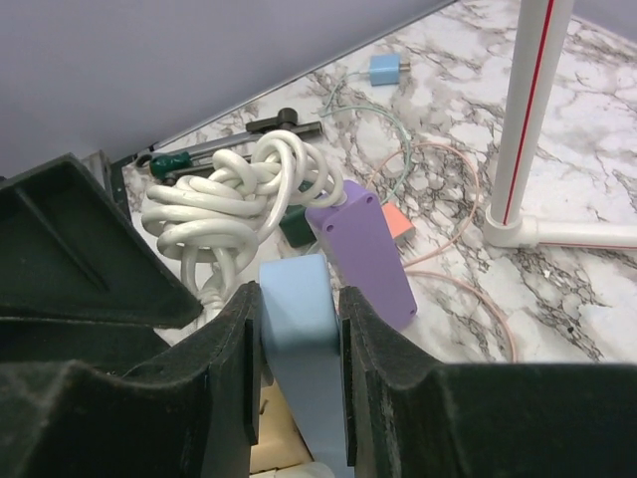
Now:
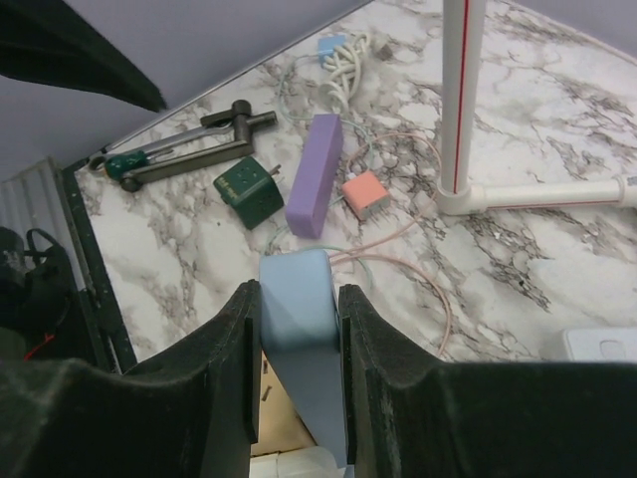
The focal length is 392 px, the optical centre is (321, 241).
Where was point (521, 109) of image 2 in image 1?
[585, 137]
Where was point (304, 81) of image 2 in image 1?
[353, 92]
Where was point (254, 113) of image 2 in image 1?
[300, 122]
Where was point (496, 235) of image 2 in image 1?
[545, 273]
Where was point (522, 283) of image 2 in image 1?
[571, 330]
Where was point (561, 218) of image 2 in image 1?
[623, 262]
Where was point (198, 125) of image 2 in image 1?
[243, 131]
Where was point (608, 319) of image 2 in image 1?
out of view
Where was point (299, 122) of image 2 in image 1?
[344, 135]
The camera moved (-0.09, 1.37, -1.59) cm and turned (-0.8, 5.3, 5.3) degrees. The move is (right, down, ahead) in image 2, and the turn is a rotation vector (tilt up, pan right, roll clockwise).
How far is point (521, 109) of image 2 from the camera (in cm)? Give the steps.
In image 1: (585, 137)
Lens distortion: small
Without the rotation = (585, 137) rotated by (0.8, -5.3, -5.3) degrees = (526, 116)
Disparity in y = 116 - 109 = 7 px, too small to triangulate
Estimated depth ≈ 49.5 cm
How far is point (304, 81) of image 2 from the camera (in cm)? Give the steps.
In image 1: (353, 92)
Lens distortion: small
Without the rotation = (353, 92) rotated by (0.8, -5.3, -5.3) degrees = (303, 85)
Disparity in y = 85 - 81 = 4 px, too small to triangulate
Estimated depth ≈ 60.2 cm
